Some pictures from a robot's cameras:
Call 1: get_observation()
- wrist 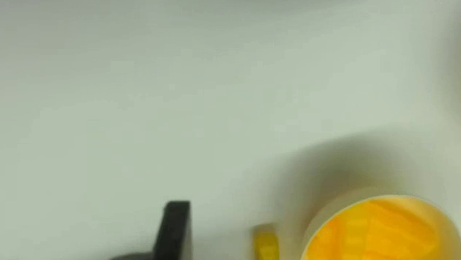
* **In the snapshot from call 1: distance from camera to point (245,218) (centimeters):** 28.3
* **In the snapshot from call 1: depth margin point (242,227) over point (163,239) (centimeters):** 15.3
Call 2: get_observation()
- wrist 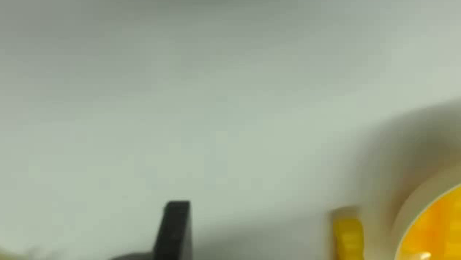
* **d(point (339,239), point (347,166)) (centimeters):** 3.5
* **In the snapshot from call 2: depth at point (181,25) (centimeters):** 20.7
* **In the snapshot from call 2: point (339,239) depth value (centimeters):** 24.4
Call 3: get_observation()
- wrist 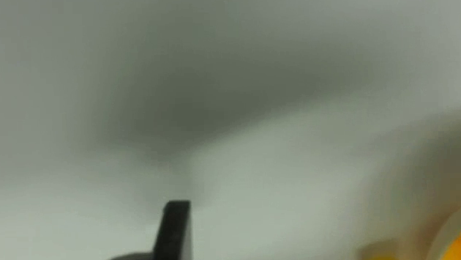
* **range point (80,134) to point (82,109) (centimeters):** 0.8
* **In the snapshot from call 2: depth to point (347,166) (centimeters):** 23.6
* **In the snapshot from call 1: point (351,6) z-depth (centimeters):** 24.6
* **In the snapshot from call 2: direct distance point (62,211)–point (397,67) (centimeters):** 15.5
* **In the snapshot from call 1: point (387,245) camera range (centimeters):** 27.3
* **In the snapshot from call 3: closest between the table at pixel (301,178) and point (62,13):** point (62,13)
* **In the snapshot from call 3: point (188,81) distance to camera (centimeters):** 15.9
